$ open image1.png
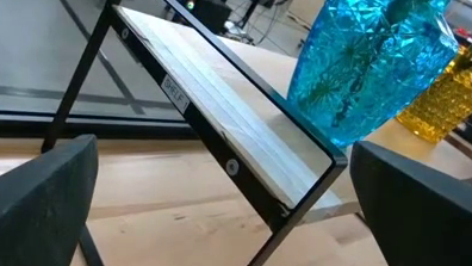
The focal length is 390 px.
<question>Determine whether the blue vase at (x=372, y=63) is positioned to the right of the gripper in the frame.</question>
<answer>yes</answer>
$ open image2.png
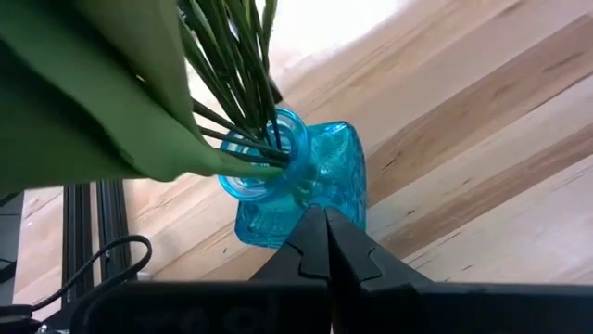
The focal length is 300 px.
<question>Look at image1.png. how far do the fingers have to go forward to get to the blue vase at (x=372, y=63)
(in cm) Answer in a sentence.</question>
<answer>Depth-wise, along the approach, the blue vase at (x=372, y=63) lies in front of the fingers by 11.7 centimeters.</answer>
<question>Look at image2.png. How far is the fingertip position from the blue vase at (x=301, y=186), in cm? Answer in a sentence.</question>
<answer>The blue vase at (x=301, y=186) lies roughly 3.8 centimeters from the fingertips.</answer>
